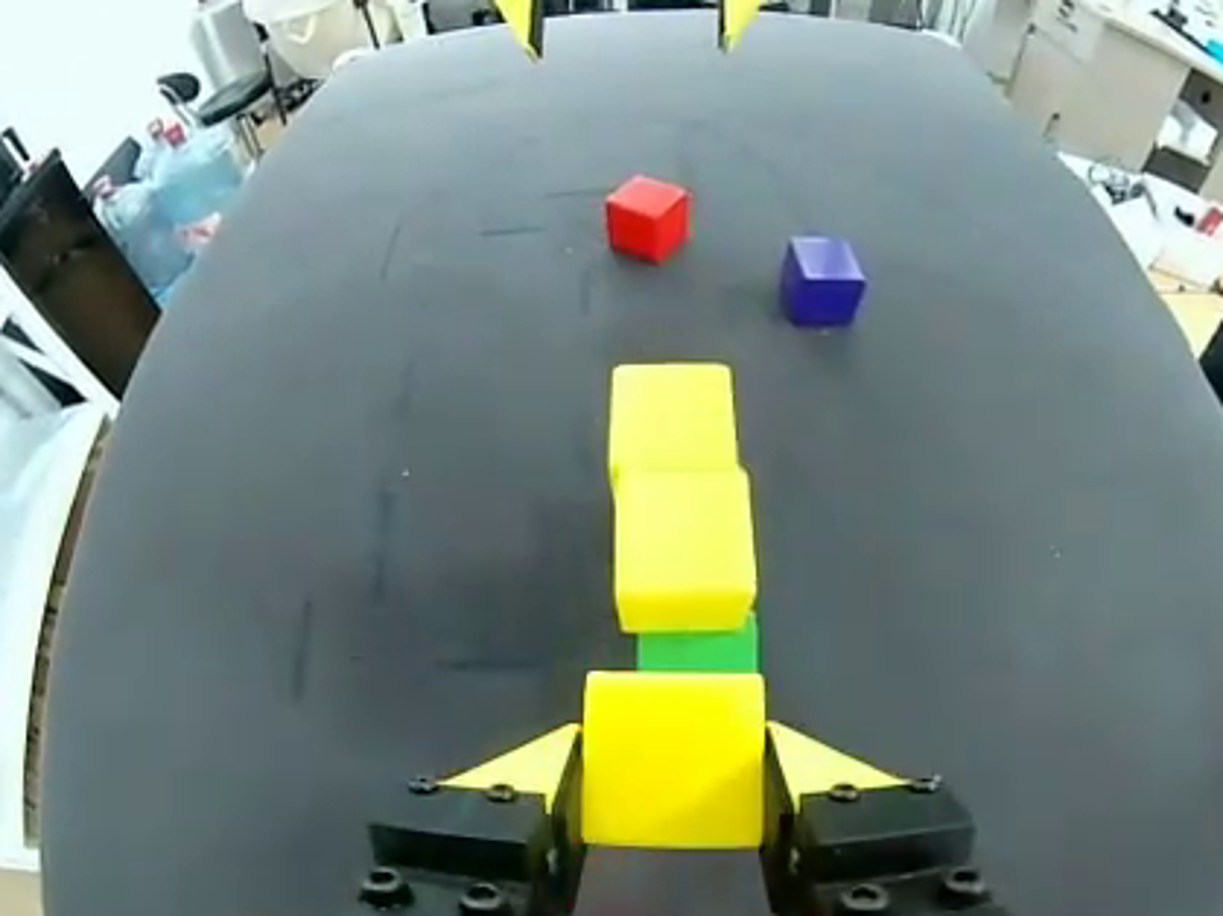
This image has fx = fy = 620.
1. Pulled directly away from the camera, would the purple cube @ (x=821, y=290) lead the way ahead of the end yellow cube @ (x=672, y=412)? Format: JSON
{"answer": "yes"}
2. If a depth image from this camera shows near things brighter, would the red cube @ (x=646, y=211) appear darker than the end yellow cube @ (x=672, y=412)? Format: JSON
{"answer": "yes"}
